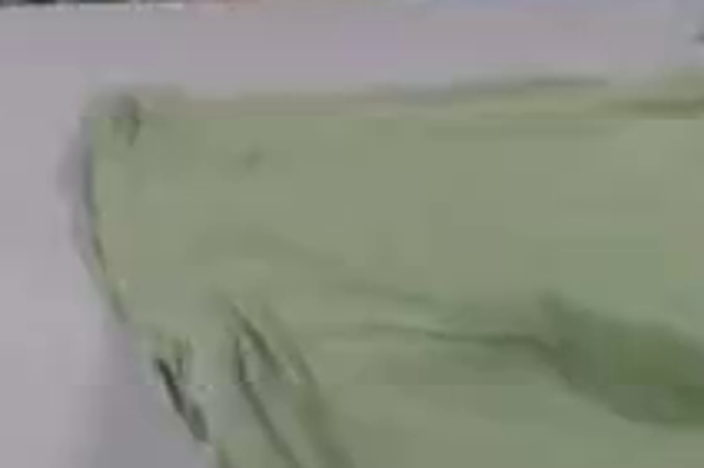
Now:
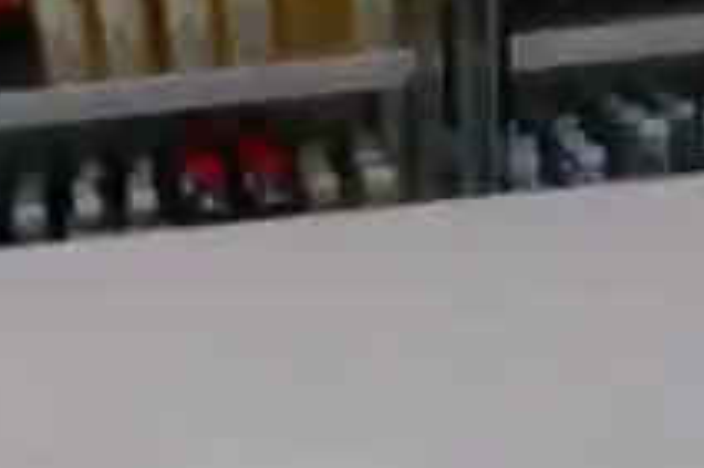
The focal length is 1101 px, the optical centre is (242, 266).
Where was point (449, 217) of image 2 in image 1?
[398, 8]
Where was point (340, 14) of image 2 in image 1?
out of view
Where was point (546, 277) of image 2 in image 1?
[479, 68]
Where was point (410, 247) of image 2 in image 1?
[349, 33]
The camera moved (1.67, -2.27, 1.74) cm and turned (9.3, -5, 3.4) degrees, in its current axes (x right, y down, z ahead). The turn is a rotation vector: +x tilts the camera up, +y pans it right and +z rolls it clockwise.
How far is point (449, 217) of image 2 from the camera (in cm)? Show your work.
Match in image 1: (398, 8)
Lens distortion: small
With the camera's turn undone = (398, 8) rotated by (-9.3, 5, -3.4) degrees = (482, 177)
Disparity in y = 177 - 217 = -40 px
Pixels from centre = 177 - 266 = -89 px
Depth = (focal length · move down - pixels from centre · move ahead) / disparity = (1101 · (-2.27) - (-89) · 1.74) / (-40) = (-2499.27 - (-154.86)) / (-40) = -2344.41 / (-40) = 58.6 cm
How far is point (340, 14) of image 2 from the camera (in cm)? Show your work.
Match in image 1: out of view, so can't triangulate
Estimated depth ≈ 129.9 cm
